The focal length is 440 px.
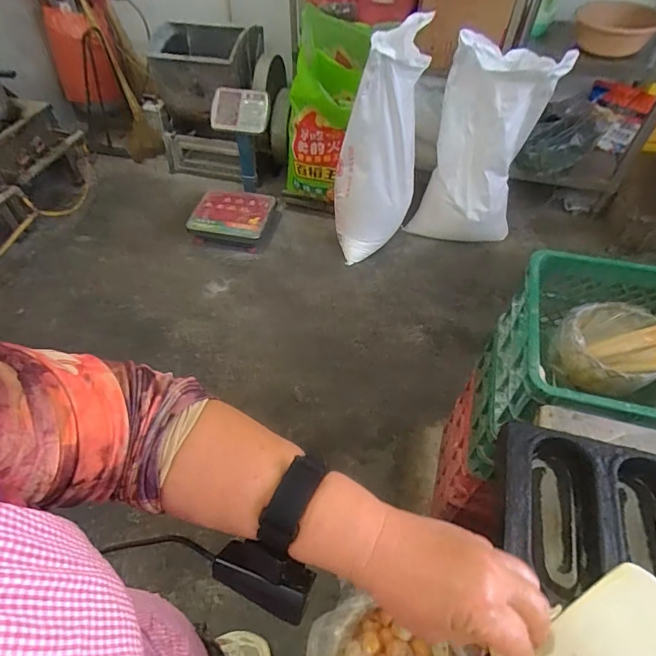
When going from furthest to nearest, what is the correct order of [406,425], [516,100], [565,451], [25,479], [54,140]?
[54,140] → [516,100] → [406,425] → [565,451] → [25,479]

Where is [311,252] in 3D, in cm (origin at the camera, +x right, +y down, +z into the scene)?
(-7.7, -32.4, 194.8)

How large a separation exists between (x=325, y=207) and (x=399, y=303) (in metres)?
0.587

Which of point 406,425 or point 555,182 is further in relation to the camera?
point 555,182

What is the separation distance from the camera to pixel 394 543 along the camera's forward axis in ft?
0.905

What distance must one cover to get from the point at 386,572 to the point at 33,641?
18.6cm

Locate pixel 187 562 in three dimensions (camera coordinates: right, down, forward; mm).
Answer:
(-377, 626, 1131)

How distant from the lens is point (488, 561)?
0.274 meters

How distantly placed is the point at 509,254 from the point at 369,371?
2.947ft

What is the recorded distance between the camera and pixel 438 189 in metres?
1.901

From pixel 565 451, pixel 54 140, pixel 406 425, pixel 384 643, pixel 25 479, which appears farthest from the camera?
pixel 54 140

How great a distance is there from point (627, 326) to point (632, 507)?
0.443m

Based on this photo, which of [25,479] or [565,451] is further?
[565,451]

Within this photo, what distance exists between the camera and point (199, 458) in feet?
0.930

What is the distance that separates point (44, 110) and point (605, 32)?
2243 mm

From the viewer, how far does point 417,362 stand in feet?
4.999

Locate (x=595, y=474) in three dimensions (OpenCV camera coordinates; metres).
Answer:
(0.318, 0.177, 0.541)

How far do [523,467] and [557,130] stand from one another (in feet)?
6.191

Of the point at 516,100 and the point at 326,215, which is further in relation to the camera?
the point at 326,215

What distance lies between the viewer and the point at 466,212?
1866 mm

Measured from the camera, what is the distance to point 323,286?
181.3 cm

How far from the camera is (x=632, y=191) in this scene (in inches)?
74.93

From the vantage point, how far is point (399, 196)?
189.8 cm
